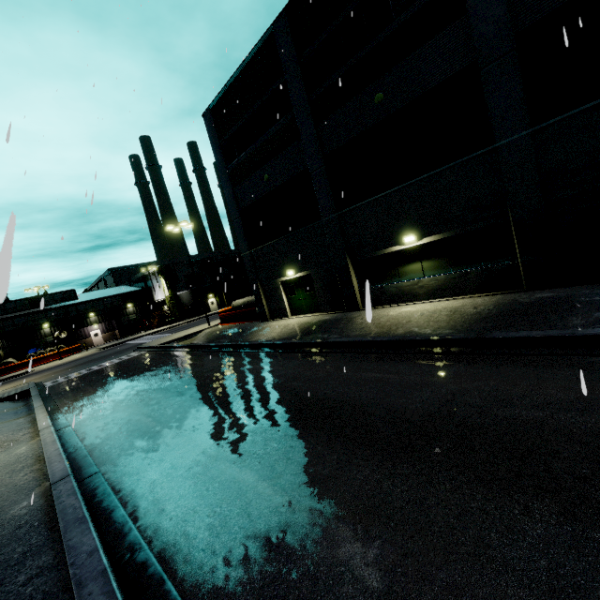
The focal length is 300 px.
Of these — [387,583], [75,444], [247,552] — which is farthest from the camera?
[75,444]

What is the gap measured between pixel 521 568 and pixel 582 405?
2831 millimetres

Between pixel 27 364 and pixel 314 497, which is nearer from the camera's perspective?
pixel 314 497

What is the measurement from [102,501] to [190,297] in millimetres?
53069

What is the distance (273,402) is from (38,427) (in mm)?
8170

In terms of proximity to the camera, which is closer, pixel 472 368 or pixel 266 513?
pixel 266 513

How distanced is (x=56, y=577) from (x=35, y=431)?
958 cm

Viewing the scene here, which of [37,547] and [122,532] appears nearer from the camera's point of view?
[122,532]

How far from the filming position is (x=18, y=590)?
154 inches

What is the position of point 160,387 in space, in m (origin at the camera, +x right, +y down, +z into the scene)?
(-5.34, 3.36, 11.52)

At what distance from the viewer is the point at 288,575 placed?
2.93m

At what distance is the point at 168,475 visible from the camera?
17.3 ft

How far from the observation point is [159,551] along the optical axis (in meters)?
3.64

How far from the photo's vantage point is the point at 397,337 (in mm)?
8633

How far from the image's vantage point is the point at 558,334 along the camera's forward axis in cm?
598

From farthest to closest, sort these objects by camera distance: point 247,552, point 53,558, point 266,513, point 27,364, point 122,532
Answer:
point 27,364 > point 53,558 > point 122,532 > point 266,513 > point 247,552

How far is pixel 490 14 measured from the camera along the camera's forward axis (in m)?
9.39

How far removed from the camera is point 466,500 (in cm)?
321

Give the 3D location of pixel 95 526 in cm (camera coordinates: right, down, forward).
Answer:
(-295, 326, 432)

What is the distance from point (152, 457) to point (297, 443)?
3.17 meters

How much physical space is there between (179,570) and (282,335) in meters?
13.3

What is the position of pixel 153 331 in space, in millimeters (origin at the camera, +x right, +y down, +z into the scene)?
(-22115, 4734, 45219)

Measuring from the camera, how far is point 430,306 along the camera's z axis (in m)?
12.3
